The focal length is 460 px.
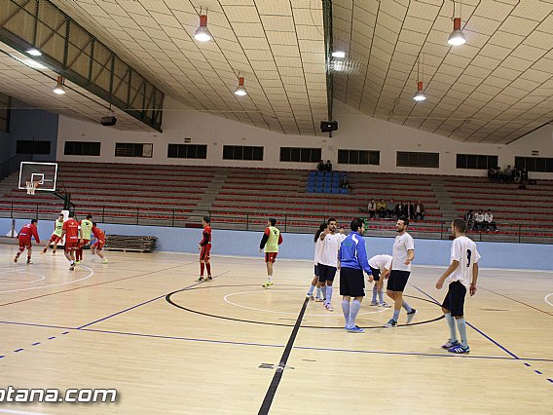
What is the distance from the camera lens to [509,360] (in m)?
5.69

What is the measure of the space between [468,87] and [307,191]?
11.8 m

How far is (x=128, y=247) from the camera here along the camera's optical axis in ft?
75.4

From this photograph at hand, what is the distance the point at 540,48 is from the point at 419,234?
10964 mm

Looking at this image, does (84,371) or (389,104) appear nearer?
(84,371)

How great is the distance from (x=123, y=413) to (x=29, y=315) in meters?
4.32

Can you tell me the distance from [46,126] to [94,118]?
6.47 m

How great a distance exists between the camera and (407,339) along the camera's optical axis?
21.8ft

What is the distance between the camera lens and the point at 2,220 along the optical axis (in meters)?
25.3

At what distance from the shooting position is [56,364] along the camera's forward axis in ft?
15.7

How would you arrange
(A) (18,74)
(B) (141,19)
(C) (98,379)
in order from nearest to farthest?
(C) (98,379) → (B) (141,19) → (A) (18,74)

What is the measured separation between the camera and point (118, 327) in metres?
6.56

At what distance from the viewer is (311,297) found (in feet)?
33.5

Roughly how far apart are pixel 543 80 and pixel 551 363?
13.8 meters

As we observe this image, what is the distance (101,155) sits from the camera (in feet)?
105

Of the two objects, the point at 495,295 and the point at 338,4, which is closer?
the point at 495,295

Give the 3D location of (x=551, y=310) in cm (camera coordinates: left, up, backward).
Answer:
(-603, -225, -1002)

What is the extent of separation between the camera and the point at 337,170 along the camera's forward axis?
99.1 ft

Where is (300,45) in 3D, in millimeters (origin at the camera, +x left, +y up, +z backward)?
(-803, 5445, -15452)

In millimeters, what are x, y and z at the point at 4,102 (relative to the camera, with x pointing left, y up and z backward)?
(17934, 6900, -30576)

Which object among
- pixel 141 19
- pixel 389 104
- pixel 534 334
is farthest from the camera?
pixel 389 104

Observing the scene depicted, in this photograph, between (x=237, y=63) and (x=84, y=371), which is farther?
(x=237, y=63)

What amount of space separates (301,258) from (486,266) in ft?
28.5
